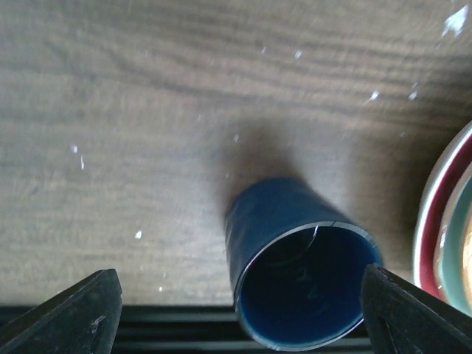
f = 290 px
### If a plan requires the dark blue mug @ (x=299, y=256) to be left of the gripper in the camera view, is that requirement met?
No.

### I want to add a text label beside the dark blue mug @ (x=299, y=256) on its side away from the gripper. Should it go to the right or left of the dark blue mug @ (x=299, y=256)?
Right.

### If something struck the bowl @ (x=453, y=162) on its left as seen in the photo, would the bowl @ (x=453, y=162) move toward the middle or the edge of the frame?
The edge.

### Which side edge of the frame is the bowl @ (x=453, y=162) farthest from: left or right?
Left.

